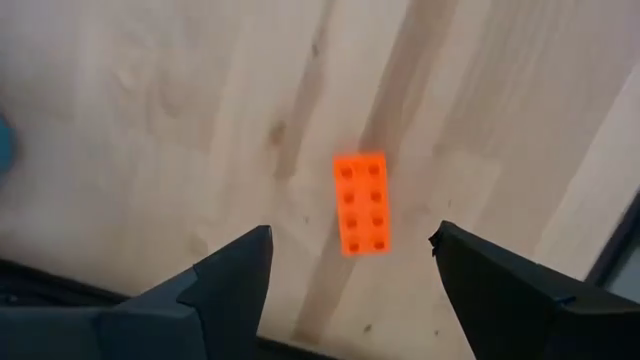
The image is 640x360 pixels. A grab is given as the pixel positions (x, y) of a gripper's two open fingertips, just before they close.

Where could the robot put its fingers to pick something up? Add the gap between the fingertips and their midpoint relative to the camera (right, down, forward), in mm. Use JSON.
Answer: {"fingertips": [[321, 203], [399, 196]], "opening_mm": 54, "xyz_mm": [26, 11, 225]}

